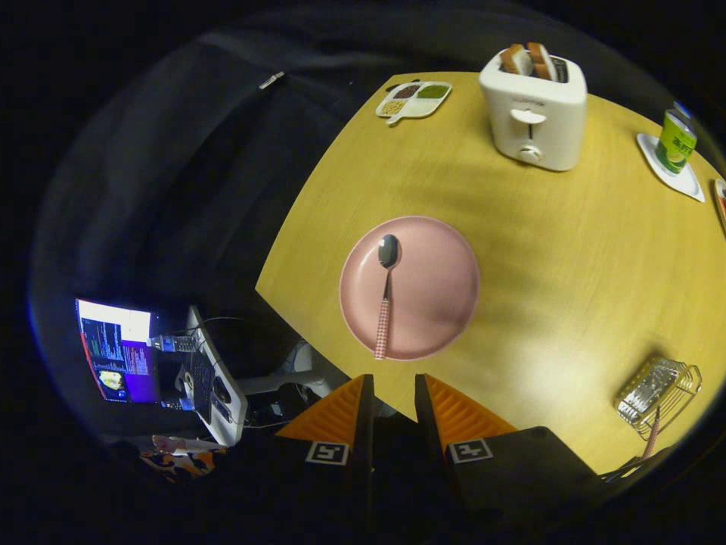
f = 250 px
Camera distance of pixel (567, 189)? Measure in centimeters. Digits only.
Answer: 22.8
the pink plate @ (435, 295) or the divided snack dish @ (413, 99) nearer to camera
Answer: pink plate
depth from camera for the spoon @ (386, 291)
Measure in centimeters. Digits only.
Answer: 34.4
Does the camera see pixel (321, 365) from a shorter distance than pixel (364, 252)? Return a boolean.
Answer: false
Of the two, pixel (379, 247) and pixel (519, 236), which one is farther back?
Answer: pixel (379, 247)
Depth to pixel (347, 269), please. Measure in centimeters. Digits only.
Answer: 37.5
